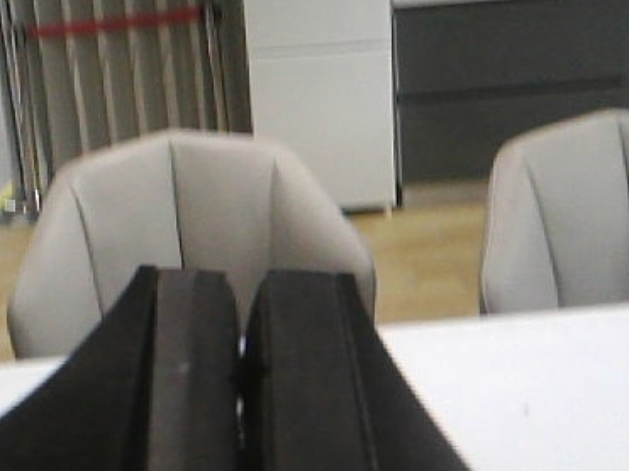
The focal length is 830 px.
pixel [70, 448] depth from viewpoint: 7.5 centimetres.
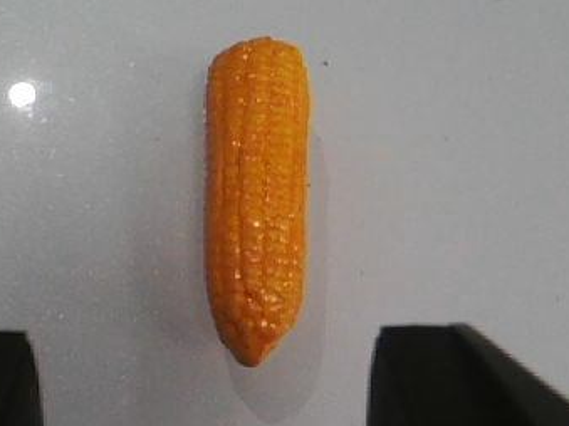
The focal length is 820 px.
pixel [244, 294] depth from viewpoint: 30.5 centimetres.
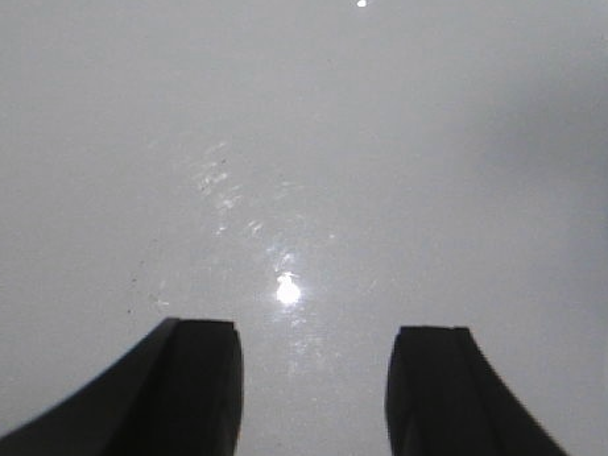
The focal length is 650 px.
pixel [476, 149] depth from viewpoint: 40.2 centimetres.
